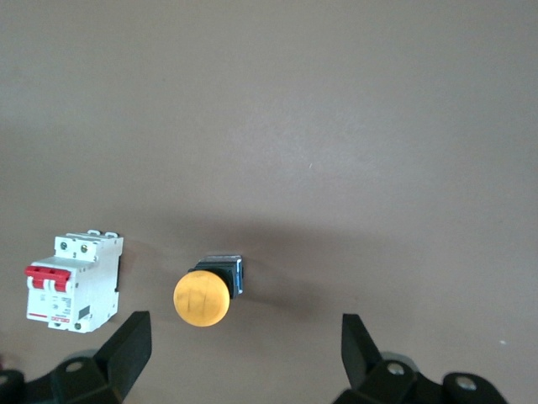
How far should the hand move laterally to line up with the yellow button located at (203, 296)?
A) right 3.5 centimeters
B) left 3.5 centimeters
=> B
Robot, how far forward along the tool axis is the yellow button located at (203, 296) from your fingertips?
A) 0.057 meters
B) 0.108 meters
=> A
